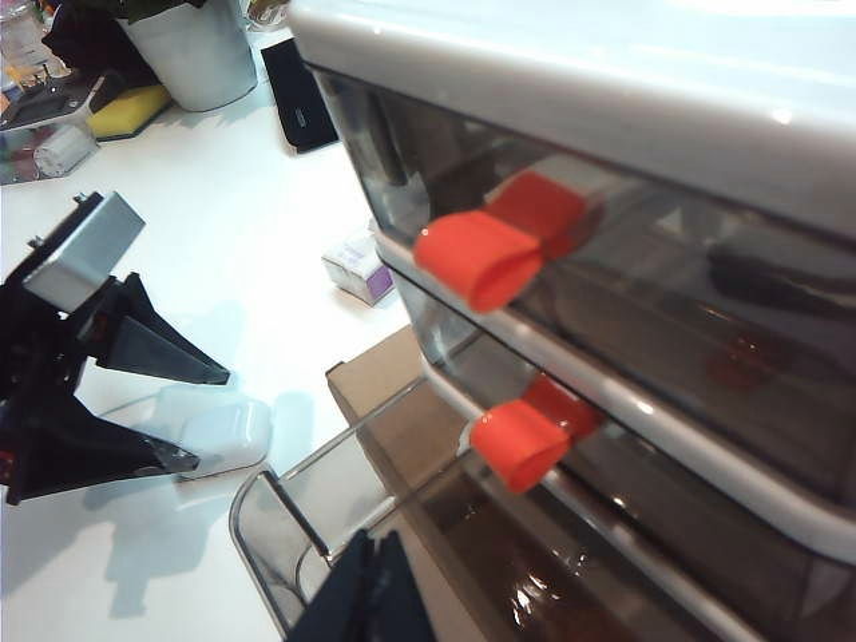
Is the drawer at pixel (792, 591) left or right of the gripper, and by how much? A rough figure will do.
right 7 centimeters
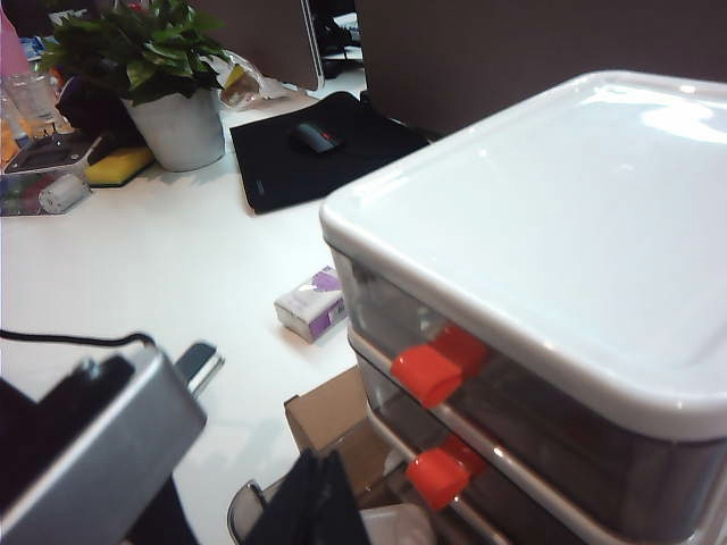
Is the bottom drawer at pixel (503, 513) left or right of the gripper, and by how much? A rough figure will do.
right 5 centimeters
